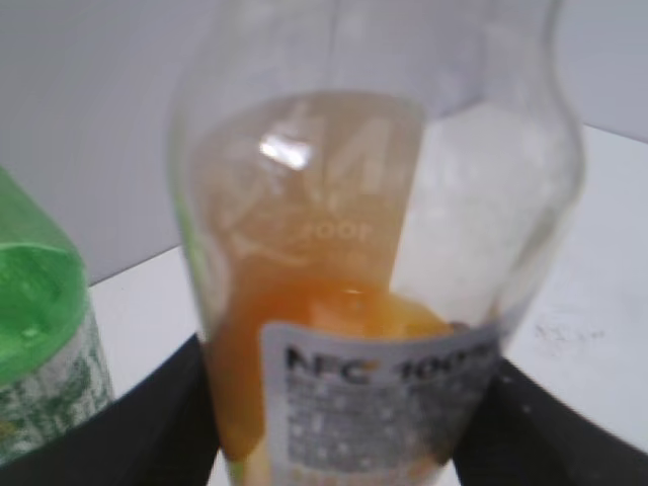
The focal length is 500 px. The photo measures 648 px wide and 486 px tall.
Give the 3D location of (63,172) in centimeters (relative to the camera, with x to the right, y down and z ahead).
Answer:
(-18.7, -4.0, 35.7)

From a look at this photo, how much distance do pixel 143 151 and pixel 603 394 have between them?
0.367m

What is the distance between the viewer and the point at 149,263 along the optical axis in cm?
36.9

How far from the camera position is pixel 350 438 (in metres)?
0.077

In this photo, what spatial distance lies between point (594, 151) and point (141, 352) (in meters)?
0.576

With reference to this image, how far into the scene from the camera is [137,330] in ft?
1.040

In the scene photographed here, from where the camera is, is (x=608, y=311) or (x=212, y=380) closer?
(x=212, y=380)

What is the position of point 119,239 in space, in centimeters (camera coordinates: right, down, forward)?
(-16.3, 0.8, 39.4)

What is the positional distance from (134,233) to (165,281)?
70 millimetres

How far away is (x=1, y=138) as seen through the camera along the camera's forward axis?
321 millimetres

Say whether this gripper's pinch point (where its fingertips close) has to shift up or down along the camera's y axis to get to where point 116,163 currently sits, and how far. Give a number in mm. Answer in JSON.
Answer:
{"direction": "up", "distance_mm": 82}

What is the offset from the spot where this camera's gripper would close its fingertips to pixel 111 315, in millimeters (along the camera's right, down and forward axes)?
(-142, 24, 206)

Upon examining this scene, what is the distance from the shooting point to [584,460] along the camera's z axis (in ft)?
0.218

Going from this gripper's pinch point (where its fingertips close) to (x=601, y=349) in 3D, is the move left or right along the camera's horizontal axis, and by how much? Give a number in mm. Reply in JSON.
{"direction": "right", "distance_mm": 193}

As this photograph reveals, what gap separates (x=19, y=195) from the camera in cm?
34.1

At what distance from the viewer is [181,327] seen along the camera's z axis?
1.053ft

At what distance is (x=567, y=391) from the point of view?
326 mm

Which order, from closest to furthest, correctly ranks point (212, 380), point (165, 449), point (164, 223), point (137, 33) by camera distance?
point (165, 449) < point (212, 380) < point (137, 33) < point (164, 223)

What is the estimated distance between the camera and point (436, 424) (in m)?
0.086

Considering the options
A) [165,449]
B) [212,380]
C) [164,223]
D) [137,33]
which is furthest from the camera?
[164,223]

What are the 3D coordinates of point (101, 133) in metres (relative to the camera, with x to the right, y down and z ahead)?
(-0.162, -0.069, 0.360)

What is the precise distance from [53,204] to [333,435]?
353mm

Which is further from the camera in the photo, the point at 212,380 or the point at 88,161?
the point at 88,161

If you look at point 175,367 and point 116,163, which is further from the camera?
point 116,163

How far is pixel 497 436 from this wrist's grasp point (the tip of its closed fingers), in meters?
0.044
